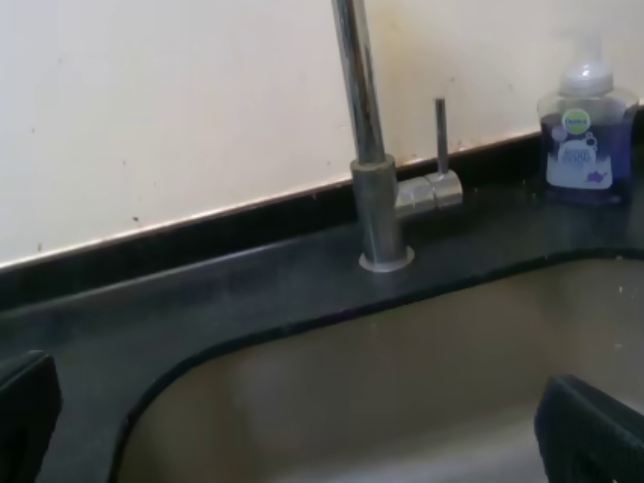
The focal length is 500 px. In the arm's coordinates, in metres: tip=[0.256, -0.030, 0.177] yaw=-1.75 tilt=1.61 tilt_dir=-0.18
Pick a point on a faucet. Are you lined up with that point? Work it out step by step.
Faucet: at (392, 201)
Going straight down, the gripper lands: below the picture
Gap right in the picture ≈ 0.046 m
Gap up in the picture ≈ 0.313 m
Picture right, in the arm's axes = (cos(yaw), sin(yaw)) = (cos(-1.75), sin(-1.75)) = (-0.178, -0.984)
Picture up, in the arm's axes = (-sin(yaw), cos(yaw)) = (0.984, -0.178)
Move = gap right · picture right + gap up · picture up = 0.046 · (-0.178, -0.984) + 0.313 · (0.984, -0.178) = (0.300, -0.101) m
New position = tip + move = (0.256, -0.030) + (0.300, -0.101) = (0.556, -0.131) m
Length of the move = √(0.300² + (-0.101)²) = 0.317 m
Lined up (within 0.02 m)? 0.317 ≥ 0.02, so no
